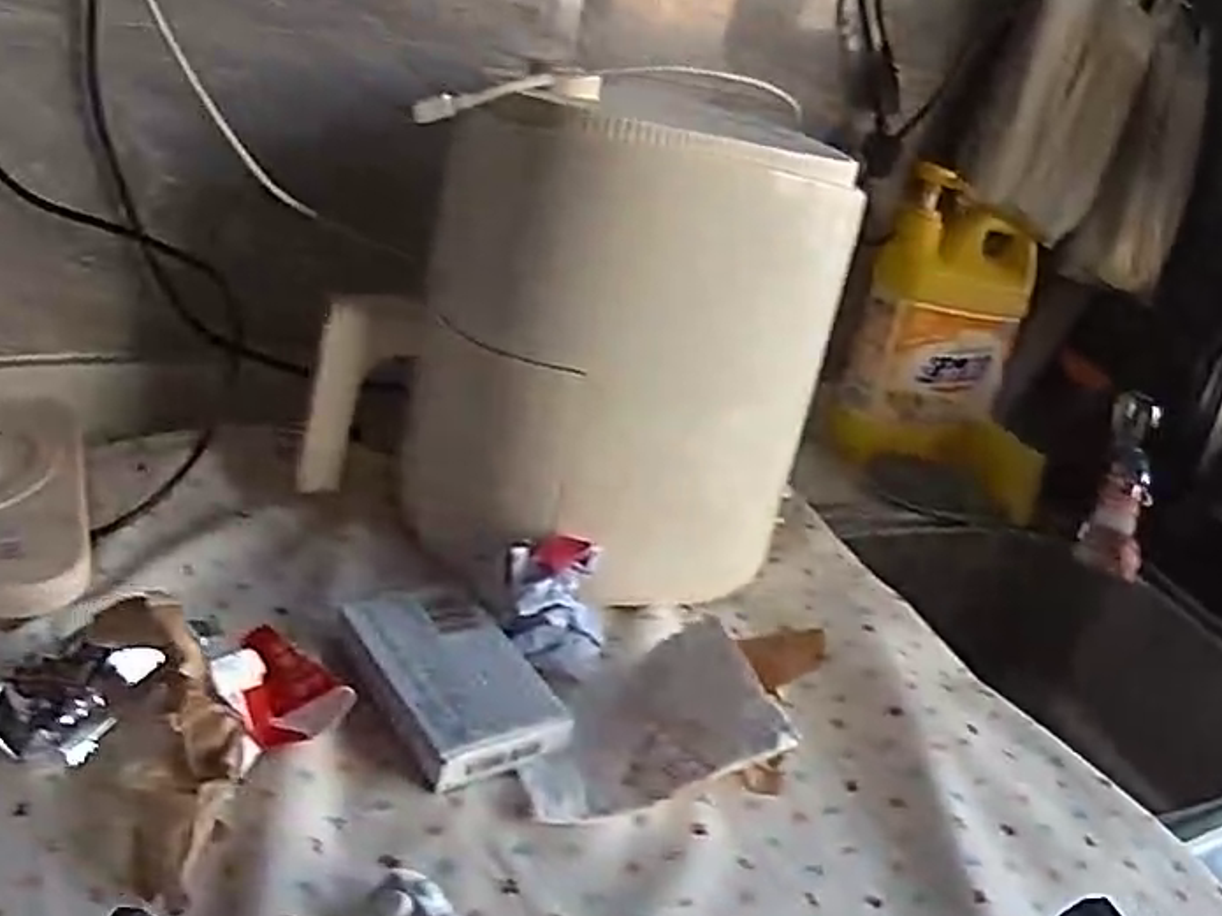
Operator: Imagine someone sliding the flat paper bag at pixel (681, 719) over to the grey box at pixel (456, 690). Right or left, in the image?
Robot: Left.
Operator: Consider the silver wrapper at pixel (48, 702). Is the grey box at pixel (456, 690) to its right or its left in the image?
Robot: Right.
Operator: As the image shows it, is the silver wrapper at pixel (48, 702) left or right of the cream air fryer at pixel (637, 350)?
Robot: Left.
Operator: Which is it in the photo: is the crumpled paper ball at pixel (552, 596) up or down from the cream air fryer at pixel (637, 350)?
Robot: Down.
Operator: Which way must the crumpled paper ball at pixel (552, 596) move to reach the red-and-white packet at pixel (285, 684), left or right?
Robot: Left.
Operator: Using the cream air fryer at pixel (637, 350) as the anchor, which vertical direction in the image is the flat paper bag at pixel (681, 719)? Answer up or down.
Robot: Down.
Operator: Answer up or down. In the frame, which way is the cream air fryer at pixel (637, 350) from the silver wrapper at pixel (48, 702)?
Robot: Up.
